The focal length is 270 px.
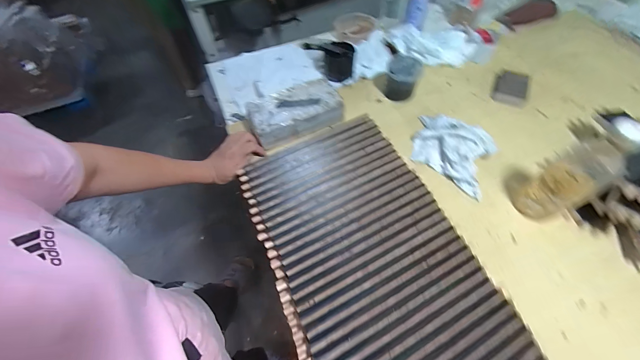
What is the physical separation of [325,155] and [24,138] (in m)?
0.410

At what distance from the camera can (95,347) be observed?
0.208m

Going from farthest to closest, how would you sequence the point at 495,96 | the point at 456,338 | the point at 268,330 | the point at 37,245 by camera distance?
the point at 268,330 → the point at 495,96 → the point at 456,338 → the point at 37,245

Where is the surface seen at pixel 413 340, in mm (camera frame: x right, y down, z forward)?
(127, 219, 372)

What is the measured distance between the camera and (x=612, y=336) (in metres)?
0.411

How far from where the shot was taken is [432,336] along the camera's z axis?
37.4cm

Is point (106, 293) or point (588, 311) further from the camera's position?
point (588, 311)

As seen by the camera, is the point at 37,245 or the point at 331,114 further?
the point at 331,114

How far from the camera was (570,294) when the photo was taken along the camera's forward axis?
447mm

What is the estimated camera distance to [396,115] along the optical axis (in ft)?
2.170

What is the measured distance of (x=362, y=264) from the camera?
42.8cm

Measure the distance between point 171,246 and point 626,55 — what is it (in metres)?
1.868

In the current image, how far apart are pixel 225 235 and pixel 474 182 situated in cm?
122.5

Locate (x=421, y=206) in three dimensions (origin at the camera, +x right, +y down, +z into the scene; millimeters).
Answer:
(178, 47, 483)

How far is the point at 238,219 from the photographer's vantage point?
143.2 cm

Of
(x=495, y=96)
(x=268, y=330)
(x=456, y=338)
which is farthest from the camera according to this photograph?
(x=268, y=330)

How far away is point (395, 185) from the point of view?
0.506 meters

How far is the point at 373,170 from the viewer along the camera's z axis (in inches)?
20.59

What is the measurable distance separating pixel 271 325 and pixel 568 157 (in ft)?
3.790

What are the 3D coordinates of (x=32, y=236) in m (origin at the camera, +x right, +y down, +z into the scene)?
(-0.238, 0.047, 0.226)

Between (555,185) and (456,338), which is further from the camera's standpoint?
(555,185)

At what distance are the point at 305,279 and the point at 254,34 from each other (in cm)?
118.6

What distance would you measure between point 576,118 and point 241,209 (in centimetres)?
132.4
